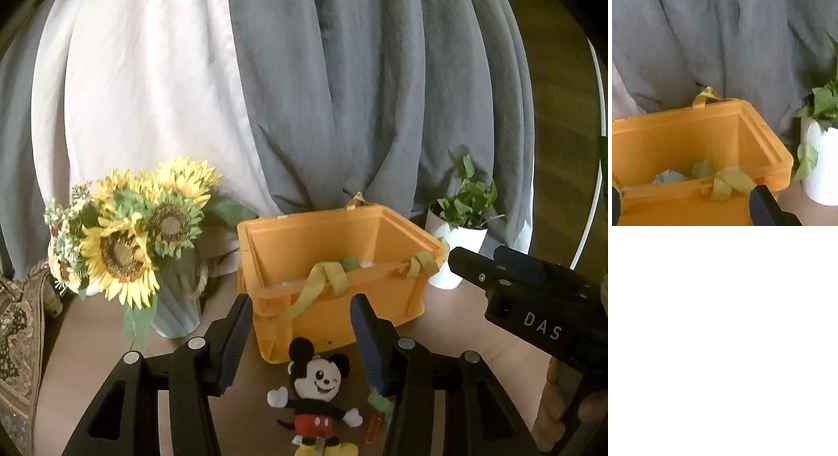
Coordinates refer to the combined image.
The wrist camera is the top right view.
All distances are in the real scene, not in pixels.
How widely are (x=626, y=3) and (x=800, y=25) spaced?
30.1 centimetres

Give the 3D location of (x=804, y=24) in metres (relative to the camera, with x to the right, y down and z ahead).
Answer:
(0.149, -0.159, 0.417)

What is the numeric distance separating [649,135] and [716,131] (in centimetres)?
11.0

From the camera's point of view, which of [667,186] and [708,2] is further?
[708,2]

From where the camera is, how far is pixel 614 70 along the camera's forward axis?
446mm

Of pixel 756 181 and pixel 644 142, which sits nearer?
pixel 756 181

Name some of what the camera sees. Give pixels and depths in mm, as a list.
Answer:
- orange bin (680,221): 266 mm

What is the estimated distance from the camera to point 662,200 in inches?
9.17

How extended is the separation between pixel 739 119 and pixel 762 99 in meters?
0.053

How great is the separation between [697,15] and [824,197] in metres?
0.352

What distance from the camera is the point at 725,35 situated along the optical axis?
0.397m

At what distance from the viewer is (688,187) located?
0.237m

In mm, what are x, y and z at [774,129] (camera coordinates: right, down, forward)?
(95, 31, 466)

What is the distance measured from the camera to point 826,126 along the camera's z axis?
0.304 m

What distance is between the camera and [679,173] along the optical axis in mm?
384

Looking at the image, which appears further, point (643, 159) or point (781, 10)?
point (643, 159)

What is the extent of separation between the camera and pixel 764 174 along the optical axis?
246 millimetres

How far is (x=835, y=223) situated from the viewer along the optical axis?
13.20 inches
